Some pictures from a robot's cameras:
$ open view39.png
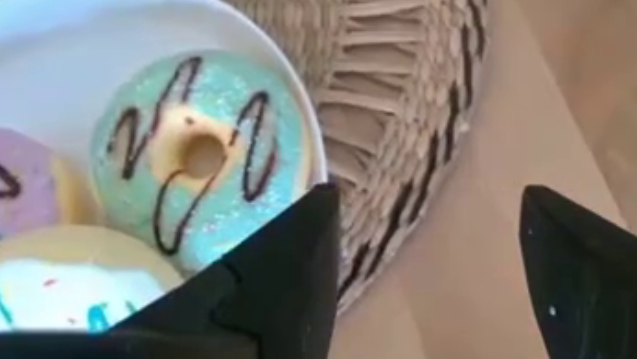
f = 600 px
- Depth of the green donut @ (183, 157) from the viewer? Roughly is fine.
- approximately 224 mm
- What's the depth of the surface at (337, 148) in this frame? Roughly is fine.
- approximately 250 mm
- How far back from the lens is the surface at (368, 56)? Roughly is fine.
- approximately 259 mm
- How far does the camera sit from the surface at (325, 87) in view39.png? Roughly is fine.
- approximately 258 mm
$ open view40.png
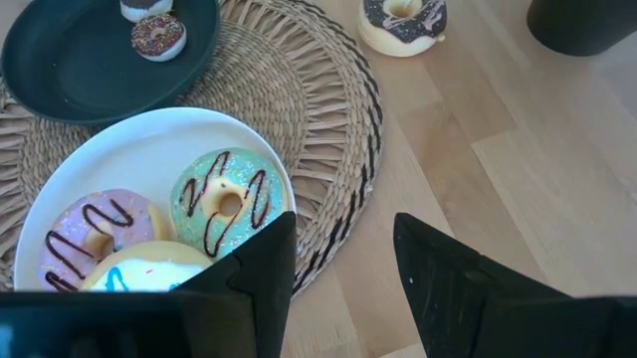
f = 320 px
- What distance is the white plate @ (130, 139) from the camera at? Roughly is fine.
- approximately 262 mm
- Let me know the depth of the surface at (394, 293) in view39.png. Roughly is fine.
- approximately 236 mm
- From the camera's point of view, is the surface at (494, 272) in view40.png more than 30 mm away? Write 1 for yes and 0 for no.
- 1
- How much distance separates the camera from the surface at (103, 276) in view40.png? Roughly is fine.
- approximately 171 mm
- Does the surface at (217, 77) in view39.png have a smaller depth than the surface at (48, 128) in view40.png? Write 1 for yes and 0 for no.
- 1
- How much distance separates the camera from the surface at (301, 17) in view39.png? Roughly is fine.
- approximately 268 mm
